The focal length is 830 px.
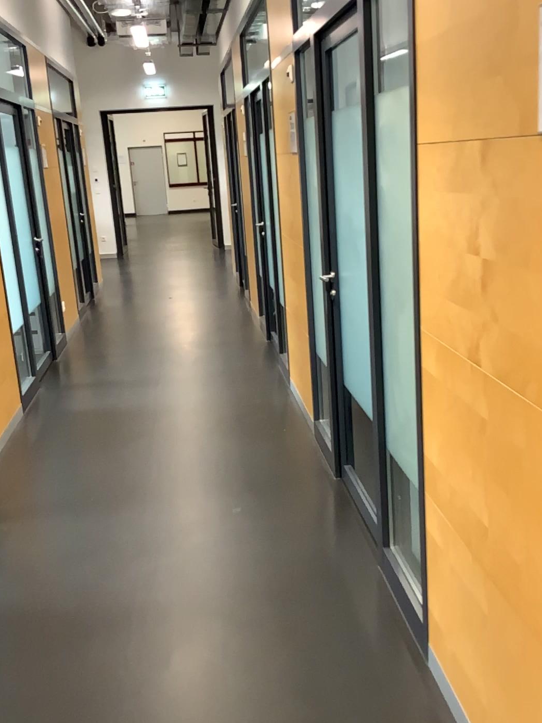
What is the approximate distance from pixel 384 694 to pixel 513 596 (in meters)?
0.83

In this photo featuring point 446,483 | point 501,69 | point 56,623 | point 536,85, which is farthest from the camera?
point 56,623

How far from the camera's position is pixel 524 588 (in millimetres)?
1703

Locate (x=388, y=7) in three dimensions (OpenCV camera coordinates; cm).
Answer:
(41, -125, 290)

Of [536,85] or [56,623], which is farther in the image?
[56,623]

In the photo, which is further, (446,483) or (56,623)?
(56,623)

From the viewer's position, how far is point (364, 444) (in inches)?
146

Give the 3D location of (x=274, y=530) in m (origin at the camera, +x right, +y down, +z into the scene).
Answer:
(0.02, 0.72, 3.54)

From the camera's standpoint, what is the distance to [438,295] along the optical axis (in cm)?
210

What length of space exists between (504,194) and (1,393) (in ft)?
12.9

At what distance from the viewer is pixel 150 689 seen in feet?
8.33

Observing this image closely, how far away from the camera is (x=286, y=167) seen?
14.7ft

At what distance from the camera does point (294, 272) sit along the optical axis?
4685mm

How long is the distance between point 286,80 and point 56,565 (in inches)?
104

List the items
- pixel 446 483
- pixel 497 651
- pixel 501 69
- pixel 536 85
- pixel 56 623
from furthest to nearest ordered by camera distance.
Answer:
pixel 56 623 > pixel 446 483 > pixel 497 651 > pixel 501 69 > pixel 536 85

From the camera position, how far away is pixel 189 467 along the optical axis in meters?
4.32

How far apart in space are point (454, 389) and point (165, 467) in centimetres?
255

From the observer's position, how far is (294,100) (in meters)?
4.27

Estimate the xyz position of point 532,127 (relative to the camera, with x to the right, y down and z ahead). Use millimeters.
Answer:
(460, -411, 1442)

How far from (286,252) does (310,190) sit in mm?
476

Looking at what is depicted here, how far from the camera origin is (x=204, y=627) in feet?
9.35

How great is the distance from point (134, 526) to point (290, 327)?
5.73 ft

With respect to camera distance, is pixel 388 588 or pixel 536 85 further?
pixel 388 588
